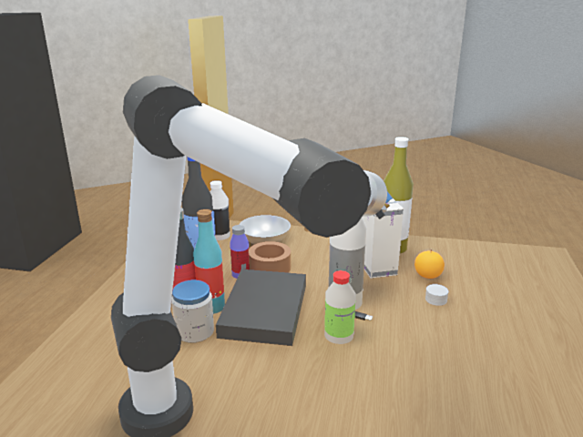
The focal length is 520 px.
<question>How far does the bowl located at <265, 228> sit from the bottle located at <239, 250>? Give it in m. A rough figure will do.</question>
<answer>0.3 meters</answer>
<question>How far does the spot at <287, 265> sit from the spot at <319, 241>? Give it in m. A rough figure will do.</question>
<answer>0.2 meters</answer>
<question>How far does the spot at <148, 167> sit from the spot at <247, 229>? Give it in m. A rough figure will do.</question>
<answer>0.8 meters</answer>
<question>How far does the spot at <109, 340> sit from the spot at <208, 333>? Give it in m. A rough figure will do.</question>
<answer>0.2 meters</answer>
